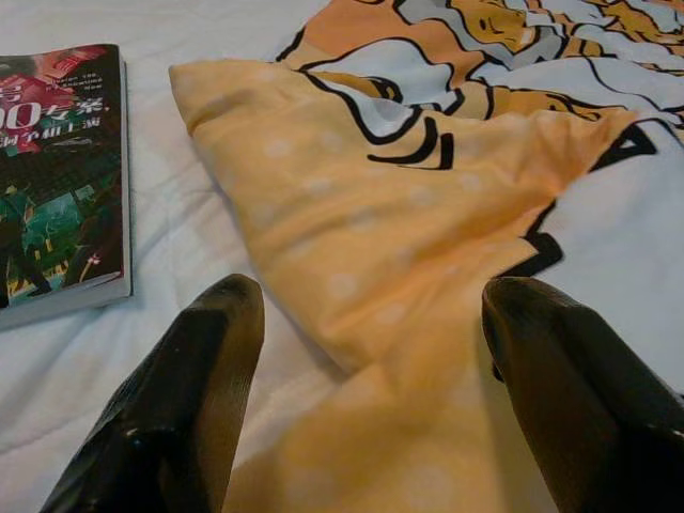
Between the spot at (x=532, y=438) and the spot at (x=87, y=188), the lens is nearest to the spot at (x=532, y=438).
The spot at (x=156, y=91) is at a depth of two hundred seventy-seven millimetres.
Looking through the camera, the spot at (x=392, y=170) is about one hundred ninety-one millimetres away.
